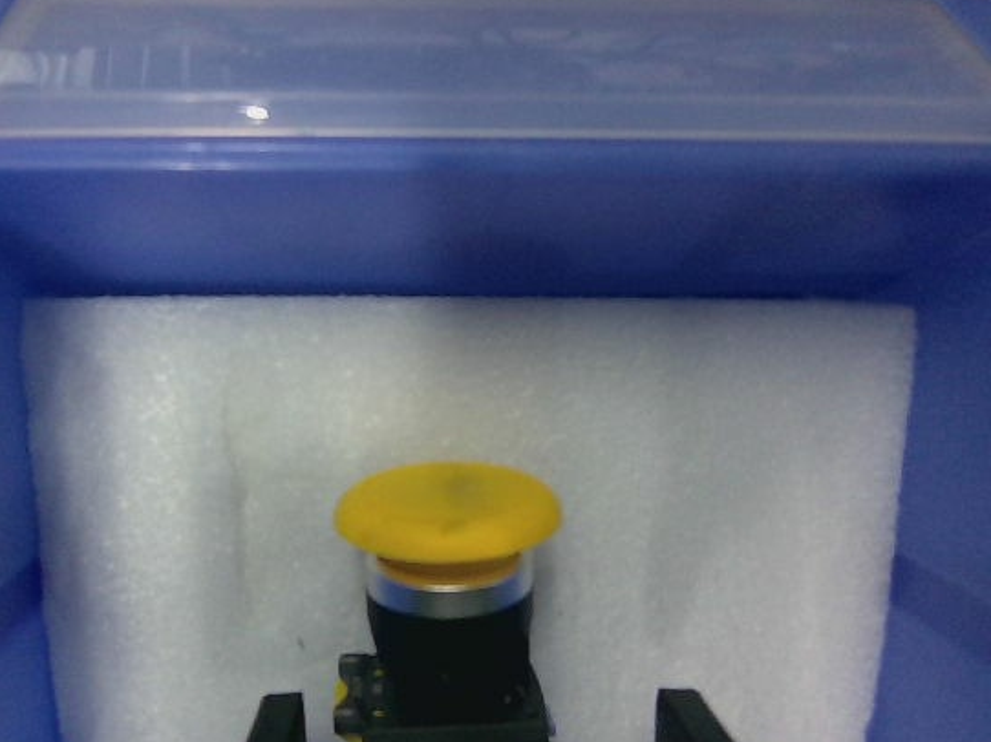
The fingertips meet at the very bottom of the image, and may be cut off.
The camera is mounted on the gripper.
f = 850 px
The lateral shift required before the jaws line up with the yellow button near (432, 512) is 0.9 cm to the left.
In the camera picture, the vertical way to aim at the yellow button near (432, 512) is up.
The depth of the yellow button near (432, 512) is 14.1 cm.
